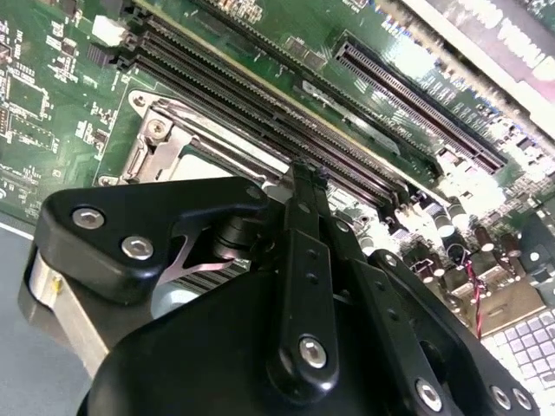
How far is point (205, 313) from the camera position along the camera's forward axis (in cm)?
6.8

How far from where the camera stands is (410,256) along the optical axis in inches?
7.75

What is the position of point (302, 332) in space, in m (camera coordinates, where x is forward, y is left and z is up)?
(0.065, -0.005, -0.024)

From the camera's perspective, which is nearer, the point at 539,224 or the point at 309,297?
the point at 309,297

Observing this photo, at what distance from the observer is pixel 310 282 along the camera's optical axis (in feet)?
0.265

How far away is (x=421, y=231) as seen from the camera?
0.188 m

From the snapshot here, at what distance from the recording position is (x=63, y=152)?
17.4 cm

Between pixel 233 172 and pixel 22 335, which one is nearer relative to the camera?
pixel 233 172

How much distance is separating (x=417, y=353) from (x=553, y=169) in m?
0.138

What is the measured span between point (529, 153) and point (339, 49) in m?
0.102

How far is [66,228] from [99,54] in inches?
3.26

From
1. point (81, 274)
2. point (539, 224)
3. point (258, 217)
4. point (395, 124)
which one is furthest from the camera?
point (539, 224)

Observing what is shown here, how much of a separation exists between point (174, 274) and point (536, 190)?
17.1 cm

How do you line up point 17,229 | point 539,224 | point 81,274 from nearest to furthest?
1. point 81,274
2. point 539,224
3. point 17,229

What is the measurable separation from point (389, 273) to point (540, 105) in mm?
61

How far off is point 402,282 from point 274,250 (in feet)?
0.140

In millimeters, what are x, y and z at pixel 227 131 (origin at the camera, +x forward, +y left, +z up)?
(156, 22, 34)

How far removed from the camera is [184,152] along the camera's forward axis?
0.160 metres

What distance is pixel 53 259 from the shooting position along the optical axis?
0.070 meters

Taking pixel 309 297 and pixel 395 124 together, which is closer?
pixel 309 297

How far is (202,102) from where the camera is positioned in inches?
5.73

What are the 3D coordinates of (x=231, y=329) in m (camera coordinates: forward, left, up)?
(0.067, 0.009, -0.024)

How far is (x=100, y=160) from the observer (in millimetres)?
175
